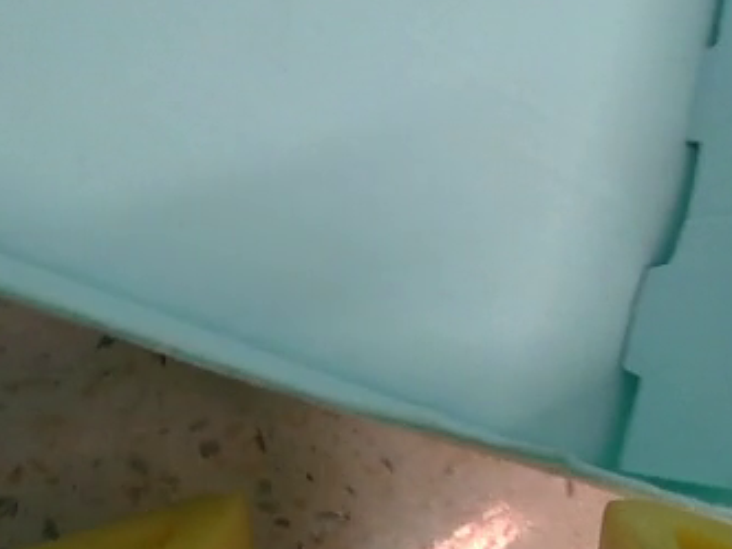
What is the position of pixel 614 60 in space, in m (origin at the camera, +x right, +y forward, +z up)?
(0.044, 0.148, 0.038)

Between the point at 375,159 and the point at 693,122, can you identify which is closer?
the point at 375,159

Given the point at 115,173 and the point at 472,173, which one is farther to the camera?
the point at 472,173

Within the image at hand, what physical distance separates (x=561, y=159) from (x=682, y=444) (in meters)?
0.05

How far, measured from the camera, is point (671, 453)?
0.421 ft

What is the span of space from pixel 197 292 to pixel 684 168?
0.300 feet

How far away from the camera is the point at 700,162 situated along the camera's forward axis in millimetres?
147

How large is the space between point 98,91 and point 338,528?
0.07 metres

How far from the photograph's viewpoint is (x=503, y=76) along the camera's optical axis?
13.8 centimetres

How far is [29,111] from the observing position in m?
0.11

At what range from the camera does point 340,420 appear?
12.1cm

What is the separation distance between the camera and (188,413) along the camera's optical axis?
11.3 cm

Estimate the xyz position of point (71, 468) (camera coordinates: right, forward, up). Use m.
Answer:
(-0.035, 0.106, -0.023)

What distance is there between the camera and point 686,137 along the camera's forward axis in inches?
6.03

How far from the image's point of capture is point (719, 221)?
13.8 cm

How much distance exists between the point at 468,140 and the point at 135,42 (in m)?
0.05

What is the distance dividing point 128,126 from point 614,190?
8.0 cm

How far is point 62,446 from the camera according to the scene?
10.6cm

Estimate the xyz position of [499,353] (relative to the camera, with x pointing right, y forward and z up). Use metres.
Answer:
(0.021, 0.133, -0.012)

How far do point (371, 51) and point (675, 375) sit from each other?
69mm

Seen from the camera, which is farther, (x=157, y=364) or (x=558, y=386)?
(x=558, y=386)
